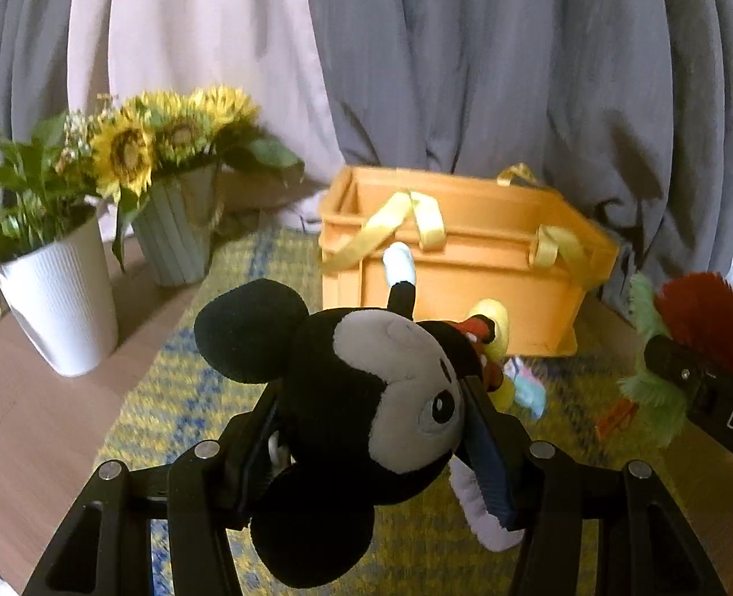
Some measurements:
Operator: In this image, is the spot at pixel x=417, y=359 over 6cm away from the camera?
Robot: Yes
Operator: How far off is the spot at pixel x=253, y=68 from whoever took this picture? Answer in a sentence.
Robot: It's 41.1cm away.
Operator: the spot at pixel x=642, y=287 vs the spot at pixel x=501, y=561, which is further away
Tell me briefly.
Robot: Probably the spot at pixel x=501, y=561.
